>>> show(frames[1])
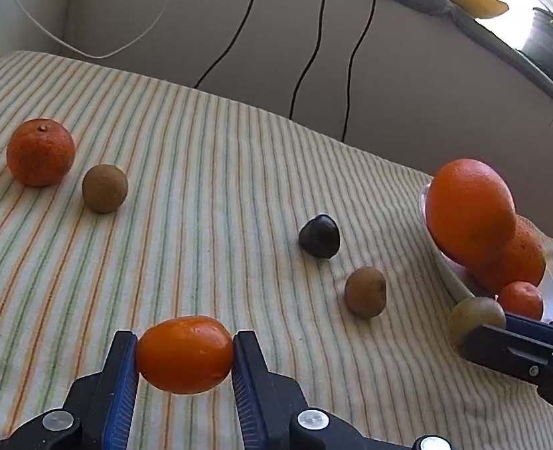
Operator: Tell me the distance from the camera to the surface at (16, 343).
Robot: 12.8 cm
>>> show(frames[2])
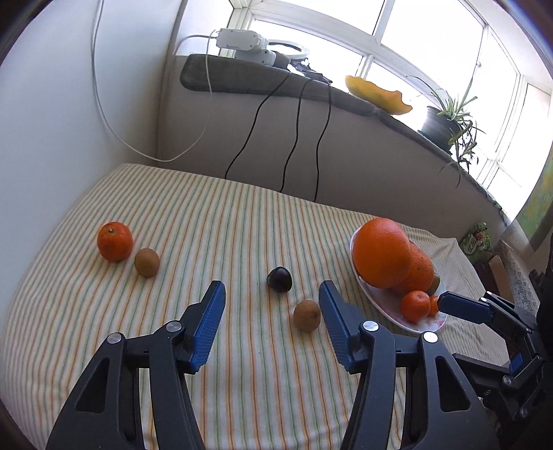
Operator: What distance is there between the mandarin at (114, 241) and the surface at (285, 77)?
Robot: 39.9 cm
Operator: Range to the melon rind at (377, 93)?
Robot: 36.7 cm
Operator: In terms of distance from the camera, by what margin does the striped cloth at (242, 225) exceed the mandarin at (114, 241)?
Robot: 10.1 cm
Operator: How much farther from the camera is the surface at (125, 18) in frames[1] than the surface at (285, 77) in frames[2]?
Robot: 9.3 cm
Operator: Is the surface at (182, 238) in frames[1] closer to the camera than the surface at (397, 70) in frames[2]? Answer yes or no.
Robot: Yes
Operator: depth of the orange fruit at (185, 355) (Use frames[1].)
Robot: 10.3 cm
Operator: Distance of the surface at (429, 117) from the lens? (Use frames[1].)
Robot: 56.4 cm
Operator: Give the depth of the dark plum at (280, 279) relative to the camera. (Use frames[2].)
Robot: 19.2 cm
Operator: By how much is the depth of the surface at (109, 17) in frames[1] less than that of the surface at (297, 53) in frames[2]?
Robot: 13.6 cm
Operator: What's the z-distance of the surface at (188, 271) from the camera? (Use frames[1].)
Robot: 19.5 cm
